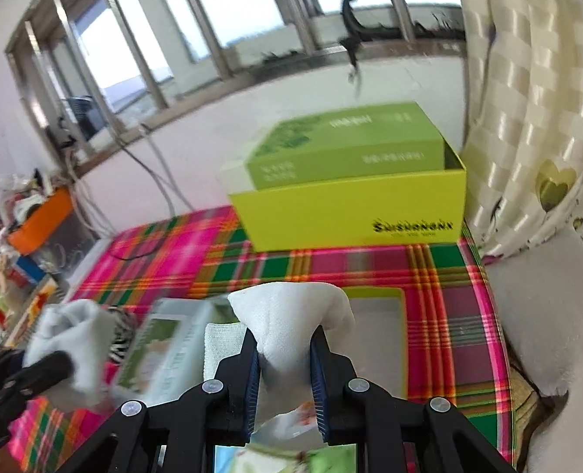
Checking point column 337, row 75 against point column 362, row 306, the farther from the camera turns out to be point column 337, row 75.
The range from the camera to point column 371, row 225 is 29.4 centimetres.
Between point column 438, row 272 and point column 245, row 46, the object deeper in the scene is point column 245, row 46.
In camera coordinates, point column 215, row 379 has a depth of 7.7 centimetres.
The estimated depth of point column 467, row 127 from the camera is 31.8 centimetres.
